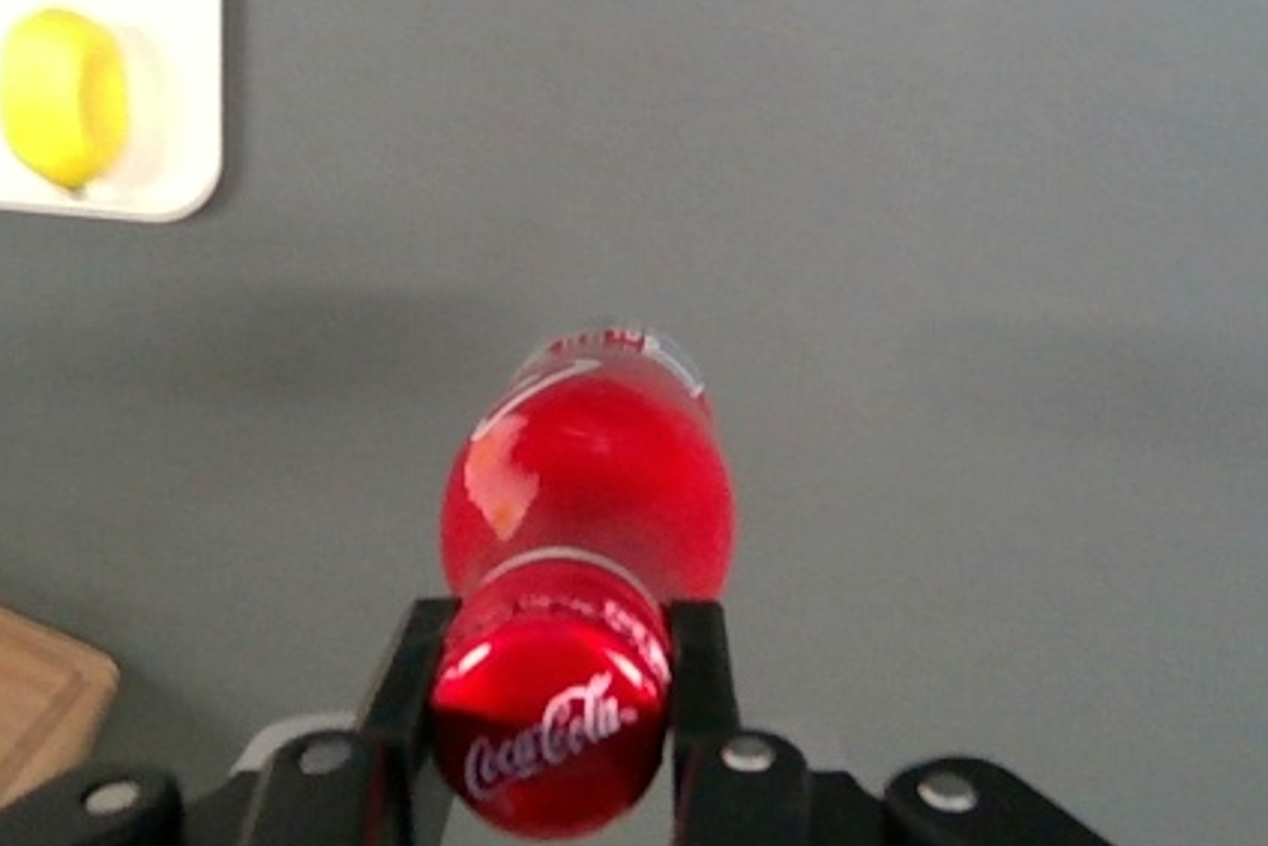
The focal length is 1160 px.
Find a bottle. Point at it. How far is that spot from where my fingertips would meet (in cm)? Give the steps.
Where the fingertips would meet: pixel (549, 665), depth ≈ 15.5 cm
Bottle: pixel (586, 499), depth ≈ 17.0 cm
Ahead = object depth − fingertip depth = 17.0 − 15.5 = 1.5 cm
Right of the fingertips ≈ 0.4 cm
Down from the fingertips ≈ -1.9 cm
Straight-line distance = √(ahead² + right² + down²) = √(1.5² + 0.4² + (-1.9)²) = 2.5 cm
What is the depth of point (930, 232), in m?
0.569
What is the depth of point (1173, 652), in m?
0.634
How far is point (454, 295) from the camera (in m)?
0.575
